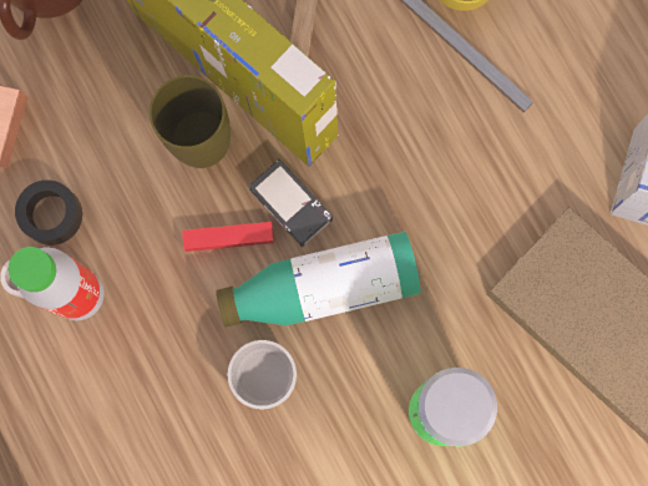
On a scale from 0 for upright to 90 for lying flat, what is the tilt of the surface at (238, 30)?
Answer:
90 degrees
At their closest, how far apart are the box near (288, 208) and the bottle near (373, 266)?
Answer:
1.2 centimetres
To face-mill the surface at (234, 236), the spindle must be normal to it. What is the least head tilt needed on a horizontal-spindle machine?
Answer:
90 degrees
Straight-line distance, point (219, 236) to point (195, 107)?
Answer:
10.8 centimetres
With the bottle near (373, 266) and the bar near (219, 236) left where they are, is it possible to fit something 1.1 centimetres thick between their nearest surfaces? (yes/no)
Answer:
Yes
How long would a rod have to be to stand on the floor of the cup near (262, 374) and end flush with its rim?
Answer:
3.2 centimetres
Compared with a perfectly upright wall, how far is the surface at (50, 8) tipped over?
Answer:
7 degrees
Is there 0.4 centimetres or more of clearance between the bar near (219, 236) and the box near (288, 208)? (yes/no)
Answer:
Yes
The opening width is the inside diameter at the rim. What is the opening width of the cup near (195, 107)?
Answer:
5.4 centimetres
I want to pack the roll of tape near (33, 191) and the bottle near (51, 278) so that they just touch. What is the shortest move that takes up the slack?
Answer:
2.2 centimetres
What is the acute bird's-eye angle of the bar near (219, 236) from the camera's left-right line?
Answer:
5 degrees
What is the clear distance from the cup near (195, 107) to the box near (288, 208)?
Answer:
3.3 centimetres
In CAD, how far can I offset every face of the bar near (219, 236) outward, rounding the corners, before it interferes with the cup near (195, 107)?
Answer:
5.0 centimetres
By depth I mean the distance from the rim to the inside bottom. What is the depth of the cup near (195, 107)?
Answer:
7.4 centimetres
